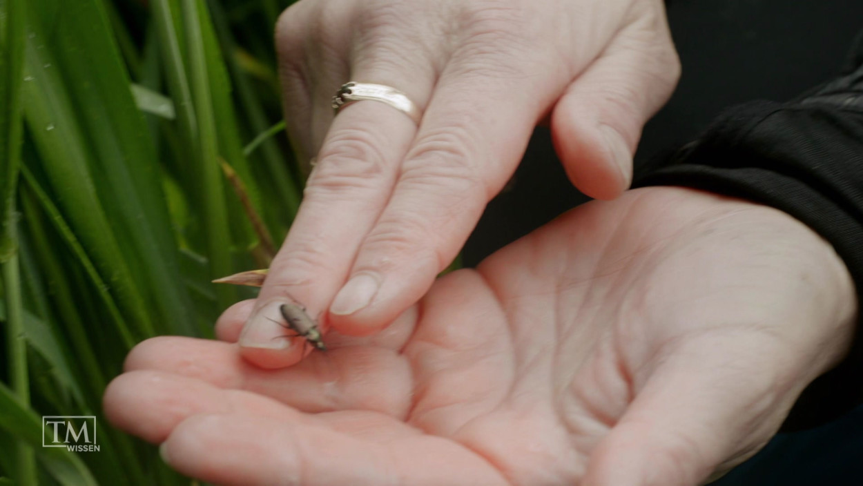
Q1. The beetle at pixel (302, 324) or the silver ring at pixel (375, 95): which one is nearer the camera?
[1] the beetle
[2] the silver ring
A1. 1

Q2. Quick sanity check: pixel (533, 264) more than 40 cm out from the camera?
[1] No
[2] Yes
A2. 1

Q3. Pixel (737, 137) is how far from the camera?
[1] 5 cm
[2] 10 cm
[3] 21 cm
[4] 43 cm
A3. 3

